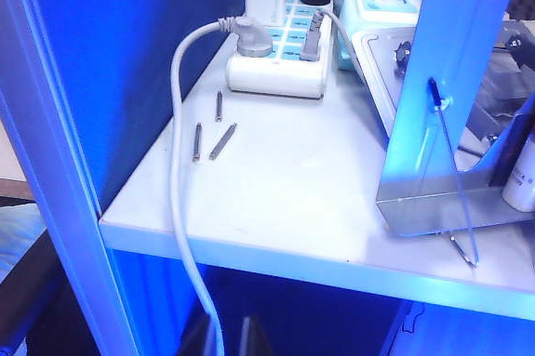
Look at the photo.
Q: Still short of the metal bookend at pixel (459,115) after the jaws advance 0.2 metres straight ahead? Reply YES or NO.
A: NO
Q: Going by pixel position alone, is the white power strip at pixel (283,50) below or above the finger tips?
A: above
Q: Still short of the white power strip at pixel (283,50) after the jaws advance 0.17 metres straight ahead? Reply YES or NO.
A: YES
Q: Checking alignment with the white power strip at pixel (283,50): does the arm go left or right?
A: right
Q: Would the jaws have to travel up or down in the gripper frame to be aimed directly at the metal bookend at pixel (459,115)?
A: down
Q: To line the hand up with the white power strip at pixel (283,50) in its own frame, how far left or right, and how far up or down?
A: 0.018 metres to the right, 0.036 metres down
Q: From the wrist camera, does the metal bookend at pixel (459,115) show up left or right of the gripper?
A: right
